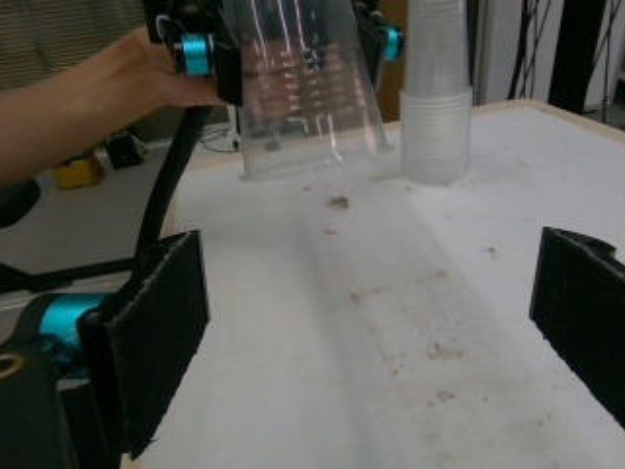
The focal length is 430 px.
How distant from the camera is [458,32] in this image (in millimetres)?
372

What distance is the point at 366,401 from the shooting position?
0.23 metres

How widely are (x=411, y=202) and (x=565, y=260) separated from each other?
32.5 cm

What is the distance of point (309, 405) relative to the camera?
232 mm

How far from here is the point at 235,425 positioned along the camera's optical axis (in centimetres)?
22.8

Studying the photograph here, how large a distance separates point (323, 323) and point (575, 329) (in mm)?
208

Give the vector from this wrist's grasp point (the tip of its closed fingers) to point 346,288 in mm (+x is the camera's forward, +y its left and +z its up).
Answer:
(200, -14, -31)

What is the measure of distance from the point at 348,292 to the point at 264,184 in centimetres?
22.0

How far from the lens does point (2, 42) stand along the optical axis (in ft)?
6.55

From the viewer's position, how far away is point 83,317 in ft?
0.21

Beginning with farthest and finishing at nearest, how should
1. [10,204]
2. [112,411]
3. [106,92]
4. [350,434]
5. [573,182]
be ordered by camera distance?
[10,204] → [573,182] → [106,92] → [350,434] → [112,411]

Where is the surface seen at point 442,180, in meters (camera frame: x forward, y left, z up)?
(0.426, -0.132, 0.054)

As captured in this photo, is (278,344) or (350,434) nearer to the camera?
(350,434)

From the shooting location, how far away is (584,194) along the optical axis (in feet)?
1.23

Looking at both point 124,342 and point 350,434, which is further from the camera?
point 350,434

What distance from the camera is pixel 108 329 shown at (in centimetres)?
6.2

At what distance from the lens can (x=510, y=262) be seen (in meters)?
0.31

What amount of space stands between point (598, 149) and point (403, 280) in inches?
12.17

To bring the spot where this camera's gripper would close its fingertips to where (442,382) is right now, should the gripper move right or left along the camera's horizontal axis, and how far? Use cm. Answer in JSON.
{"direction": "right", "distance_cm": 6.0}

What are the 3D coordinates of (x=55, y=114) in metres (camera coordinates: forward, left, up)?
(0.330, 0.198, 0.093)

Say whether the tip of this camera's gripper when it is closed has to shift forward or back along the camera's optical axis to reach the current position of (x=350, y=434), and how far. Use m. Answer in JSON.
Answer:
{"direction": "forward", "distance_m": 0.101}

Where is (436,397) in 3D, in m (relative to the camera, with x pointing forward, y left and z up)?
(0.224, -0.066, -0.087)

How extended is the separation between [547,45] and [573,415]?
1471 millimetres

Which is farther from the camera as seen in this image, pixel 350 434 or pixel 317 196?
pixel 317 196

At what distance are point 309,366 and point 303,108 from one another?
0.506 feet

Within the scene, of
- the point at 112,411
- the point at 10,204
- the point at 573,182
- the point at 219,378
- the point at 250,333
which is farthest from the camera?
the point at 10,204

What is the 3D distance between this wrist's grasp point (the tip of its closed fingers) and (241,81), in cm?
10.2
